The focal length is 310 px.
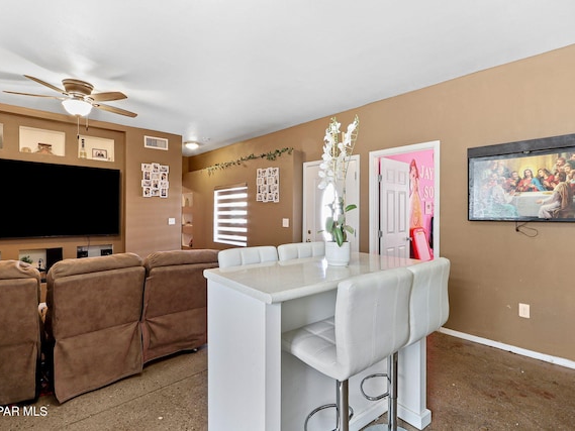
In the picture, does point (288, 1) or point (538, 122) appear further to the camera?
point (538, 122)

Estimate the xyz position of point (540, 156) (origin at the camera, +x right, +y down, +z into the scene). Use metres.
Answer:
(2.20, -0.51, 2.57)

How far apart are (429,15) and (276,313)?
7.56ft

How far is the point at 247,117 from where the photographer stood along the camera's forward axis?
4627mm

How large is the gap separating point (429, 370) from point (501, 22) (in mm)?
2735

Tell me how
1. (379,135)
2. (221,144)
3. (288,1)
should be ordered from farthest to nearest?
(221,144), (379,135), (288,1)

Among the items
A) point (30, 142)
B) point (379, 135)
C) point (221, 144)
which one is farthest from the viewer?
point (221, 144)

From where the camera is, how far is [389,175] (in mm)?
3931

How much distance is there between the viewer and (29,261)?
15.1 feet

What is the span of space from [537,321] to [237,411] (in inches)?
107

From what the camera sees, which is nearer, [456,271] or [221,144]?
[456,271]

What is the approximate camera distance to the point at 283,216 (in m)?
4.96

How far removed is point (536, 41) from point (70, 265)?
391 cm

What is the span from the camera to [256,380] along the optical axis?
1.30 m

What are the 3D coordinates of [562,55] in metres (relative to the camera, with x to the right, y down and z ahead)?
(2.33, -1.36, 2.50)

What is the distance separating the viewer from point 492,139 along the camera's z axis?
2879mm

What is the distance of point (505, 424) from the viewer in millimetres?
1786

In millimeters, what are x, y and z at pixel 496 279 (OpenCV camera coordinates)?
(2015, 613, 2862)

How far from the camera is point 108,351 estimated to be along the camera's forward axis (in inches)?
88.7

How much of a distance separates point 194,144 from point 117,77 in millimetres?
2995

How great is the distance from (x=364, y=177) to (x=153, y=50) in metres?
2.69

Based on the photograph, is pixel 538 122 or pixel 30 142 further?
pixel 30 142

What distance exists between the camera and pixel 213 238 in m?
6.45
